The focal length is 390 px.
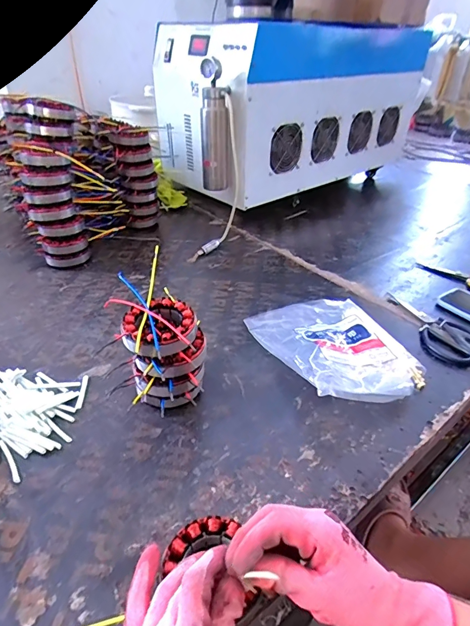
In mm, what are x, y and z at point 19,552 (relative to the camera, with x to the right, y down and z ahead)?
(-199, 221, 360)

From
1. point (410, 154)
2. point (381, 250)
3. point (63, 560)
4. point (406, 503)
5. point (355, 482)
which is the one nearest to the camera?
point (63, 560)

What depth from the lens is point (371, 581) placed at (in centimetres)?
27.9

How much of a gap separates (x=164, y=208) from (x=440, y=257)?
0.717 m

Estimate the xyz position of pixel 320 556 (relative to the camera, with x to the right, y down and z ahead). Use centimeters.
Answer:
(6.2, 17.7, 28.4)

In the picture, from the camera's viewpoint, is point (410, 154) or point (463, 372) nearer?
point (463, 372)

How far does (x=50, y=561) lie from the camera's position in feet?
1.164

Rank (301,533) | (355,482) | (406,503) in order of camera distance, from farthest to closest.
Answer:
1. (406,503)
2. (355,482)
3. (301,533)

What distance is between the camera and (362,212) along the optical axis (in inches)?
45.71

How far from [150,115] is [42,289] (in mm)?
733

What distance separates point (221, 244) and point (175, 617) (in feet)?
2.407

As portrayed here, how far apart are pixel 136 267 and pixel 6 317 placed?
0.262 m

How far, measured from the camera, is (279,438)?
0.476 m

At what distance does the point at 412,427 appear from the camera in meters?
0.494

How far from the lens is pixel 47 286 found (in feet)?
2.471

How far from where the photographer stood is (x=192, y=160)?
1.051 meters

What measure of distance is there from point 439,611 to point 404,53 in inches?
50.07

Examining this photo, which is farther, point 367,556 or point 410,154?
point 410,154

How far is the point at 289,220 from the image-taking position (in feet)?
3.502

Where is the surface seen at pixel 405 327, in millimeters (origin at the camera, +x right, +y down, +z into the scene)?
(290, 25, 663)

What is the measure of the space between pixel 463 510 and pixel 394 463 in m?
0.715

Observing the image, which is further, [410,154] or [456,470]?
[410,154]

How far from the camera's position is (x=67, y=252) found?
30.81 inches
